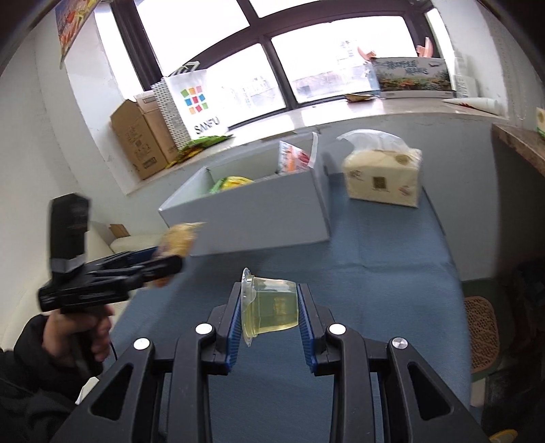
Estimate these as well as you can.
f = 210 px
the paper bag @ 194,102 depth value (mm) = 807
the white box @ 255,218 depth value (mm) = 314
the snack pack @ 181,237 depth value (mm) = 204
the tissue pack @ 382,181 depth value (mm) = 300
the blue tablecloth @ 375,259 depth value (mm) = 250
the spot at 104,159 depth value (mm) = 716
